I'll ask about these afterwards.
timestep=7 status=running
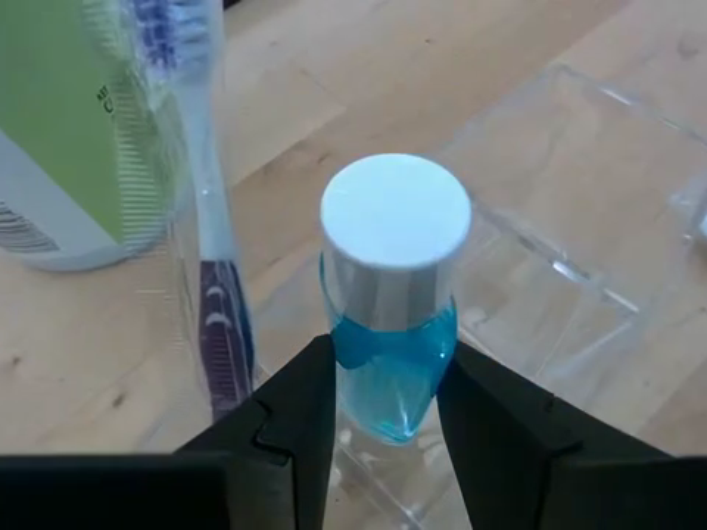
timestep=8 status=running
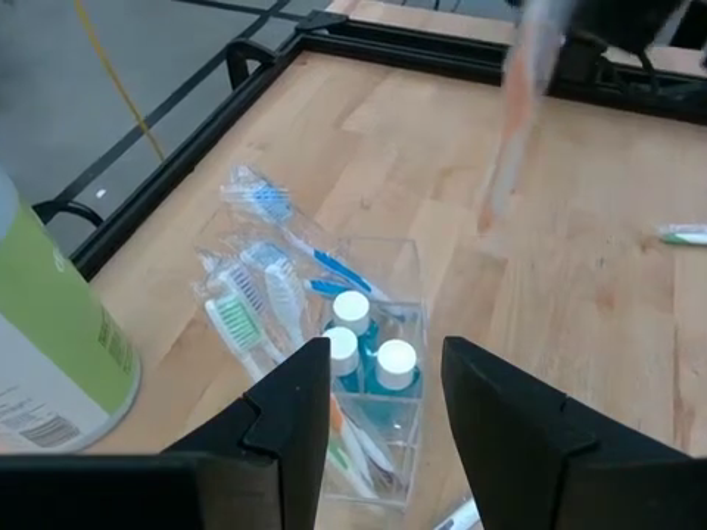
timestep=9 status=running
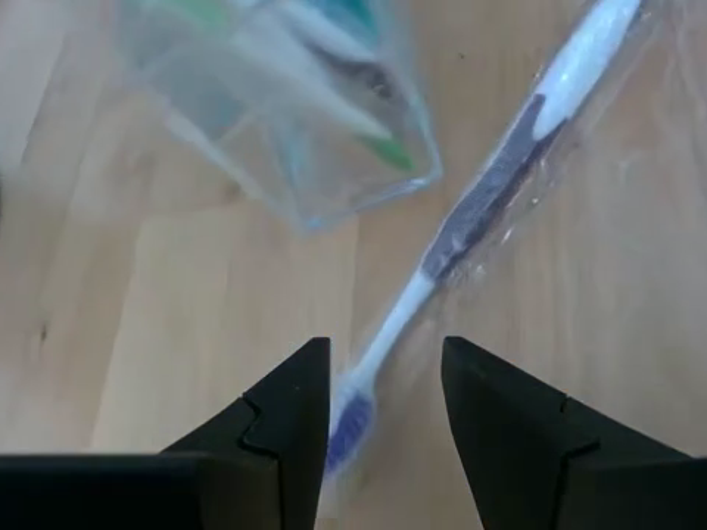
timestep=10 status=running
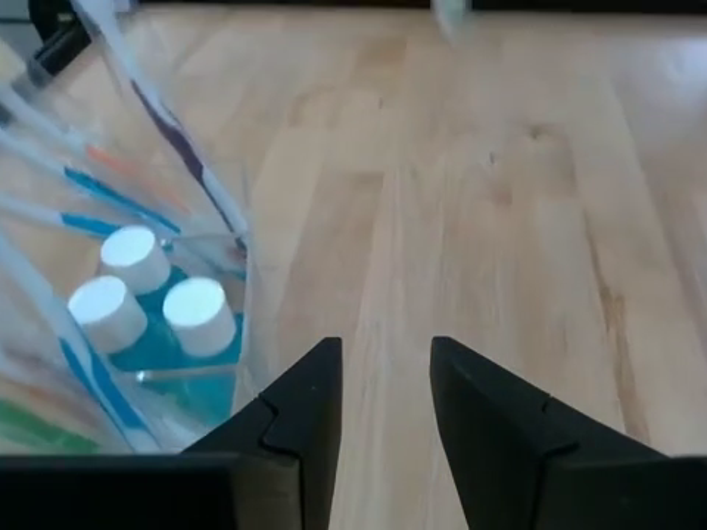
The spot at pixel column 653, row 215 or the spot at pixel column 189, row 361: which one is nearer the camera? The spot at pixel column 189, row 361.
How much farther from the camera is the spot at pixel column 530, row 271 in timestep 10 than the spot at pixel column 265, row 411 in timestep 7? 0.225 m.
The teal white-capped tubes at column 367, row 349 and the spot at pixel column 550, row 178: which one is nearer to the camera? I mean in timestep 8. The teal white-capped tubes at column 367, row 349.
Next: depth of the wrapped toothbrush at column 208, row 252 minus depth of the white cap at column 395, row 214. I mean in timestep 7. 0.025 m.
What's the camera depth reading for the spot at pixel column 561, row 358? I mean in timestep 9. 0.122 m.
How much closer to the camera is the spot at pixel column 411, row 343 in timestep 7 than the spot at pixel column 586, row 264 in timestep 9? 0.045 m.
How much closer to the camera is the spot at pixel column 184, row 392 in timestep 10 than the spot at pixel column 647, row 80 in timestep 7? 0.064 m.
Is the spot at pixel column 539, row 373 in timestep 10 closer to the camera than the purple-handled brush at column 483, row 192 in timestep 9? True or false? False.
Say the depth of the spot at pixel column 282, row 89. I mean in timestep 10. 0.437 m.
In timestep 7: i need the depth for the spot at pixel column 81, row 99 0.146 m.
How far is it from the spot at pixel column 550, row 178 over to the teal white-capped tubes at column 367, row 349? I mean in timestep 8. 0.324 m.
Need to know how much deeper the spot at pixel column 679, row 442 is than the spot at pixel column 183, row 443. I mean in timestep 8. 0.273 m.
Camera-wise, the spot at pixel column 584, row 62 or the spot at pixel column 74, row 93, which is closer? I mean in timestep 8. The spot at pixel column 584, row 62.
